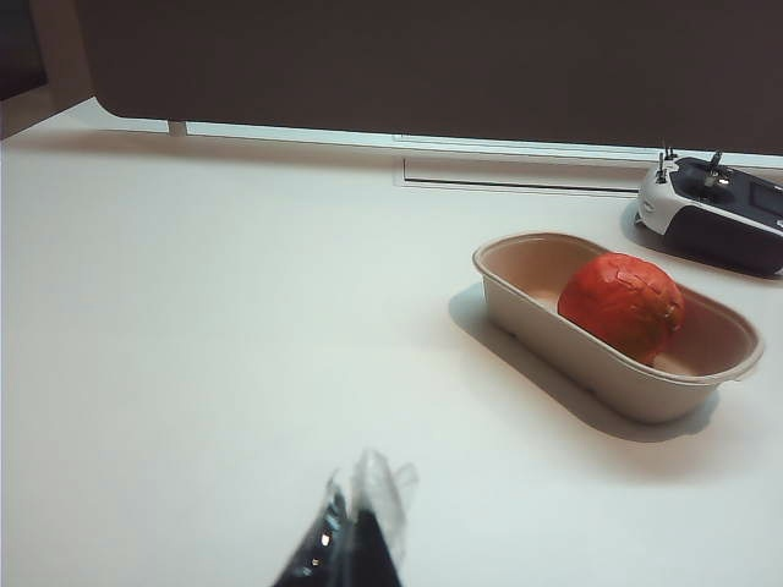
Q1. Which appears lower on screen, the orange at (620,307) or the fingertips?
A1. The fingertips.

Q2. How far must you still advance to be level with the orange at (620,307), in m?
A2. 0.229 meters.

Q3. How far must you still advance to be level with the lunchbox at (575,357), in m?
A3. 0.217 meters.

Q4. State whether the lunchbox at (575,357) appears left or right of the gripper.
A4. Right.

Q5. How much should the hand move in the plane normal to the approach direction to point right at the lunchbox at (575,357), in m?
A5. 0.114 meters right and 0.120 meters down.

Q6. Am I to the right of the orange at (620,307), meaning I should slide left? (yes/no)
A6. No.

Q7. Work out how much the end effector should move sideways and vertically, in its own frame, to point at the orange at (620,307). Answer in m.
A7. 0.140 meters right and 0.091 meters down.

